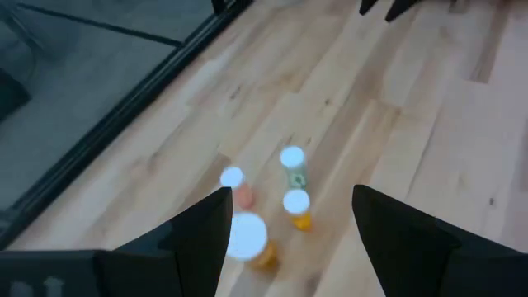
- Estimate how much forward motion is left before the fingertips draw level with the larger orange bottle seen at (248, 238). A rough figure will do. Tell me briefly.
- Looks like 11 cm.
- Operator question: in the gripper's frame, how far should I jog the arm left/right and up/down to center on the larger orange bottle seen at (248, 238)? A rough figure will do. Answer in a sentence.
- Go 3 cm to the left and 11 cm down.
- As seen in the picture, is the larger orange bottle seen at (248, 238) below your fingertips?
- Yes.
